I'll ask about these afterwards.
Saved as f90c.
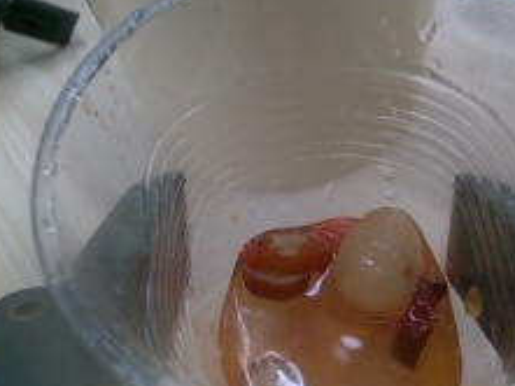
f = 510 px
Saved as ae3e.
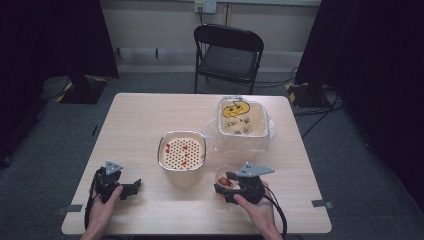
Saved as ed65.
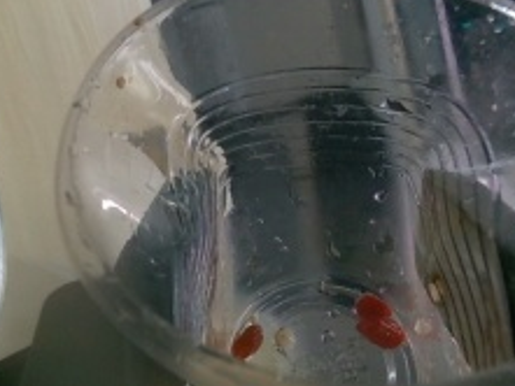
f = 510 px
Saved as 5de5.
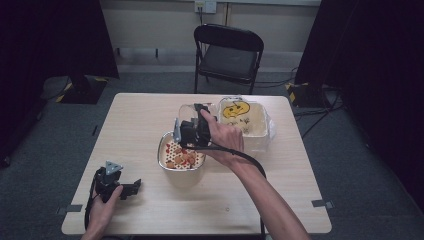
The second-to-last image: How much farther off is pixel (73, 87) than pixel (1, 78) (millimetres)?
57 millimeters
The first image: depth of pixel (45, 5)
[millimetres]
299 millimeters
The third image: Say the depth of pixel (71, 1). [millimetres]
389 millimeters
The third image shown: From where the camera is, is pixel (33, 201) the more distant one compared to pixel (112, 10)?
no
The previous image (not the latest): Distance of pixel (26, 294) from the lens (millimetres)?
316 millimeters
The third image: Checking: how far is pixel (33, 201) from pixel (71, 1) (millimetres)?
164 millimeters
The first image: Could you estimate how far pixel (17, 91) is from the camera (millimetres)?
306 millimeters
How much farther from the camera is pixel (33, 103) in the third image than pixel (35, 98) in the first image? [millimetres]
45 millimeters
